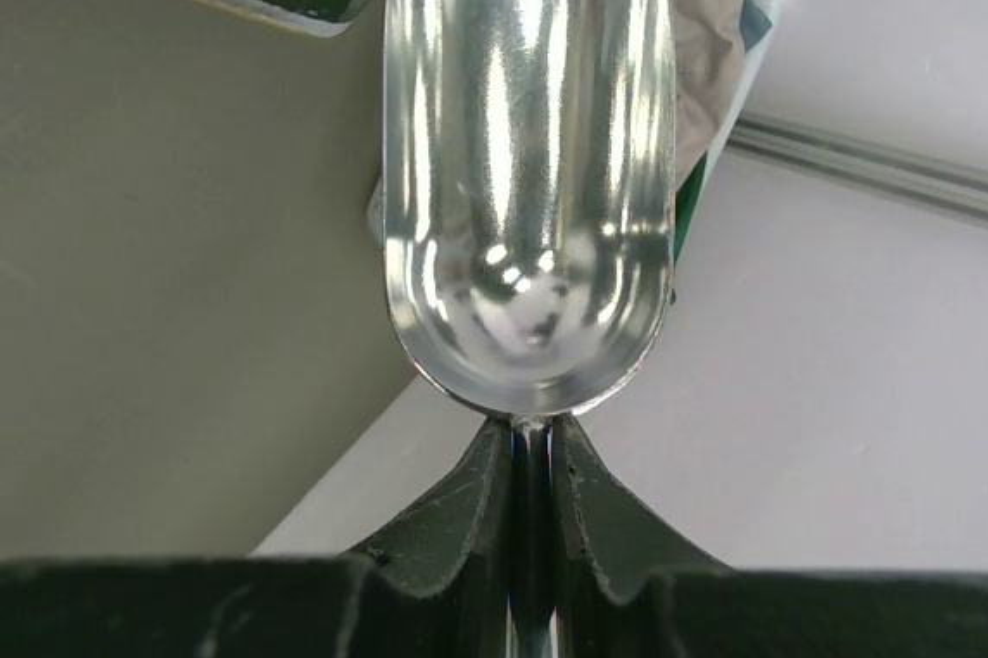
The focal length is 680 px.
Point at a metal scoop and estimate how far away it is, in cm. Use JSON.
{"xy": [531, 49], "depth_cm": 10.0}
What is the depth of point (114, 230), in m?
0.37
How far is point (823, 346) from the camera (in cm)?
52.6
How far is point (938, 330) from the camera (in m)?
0.50
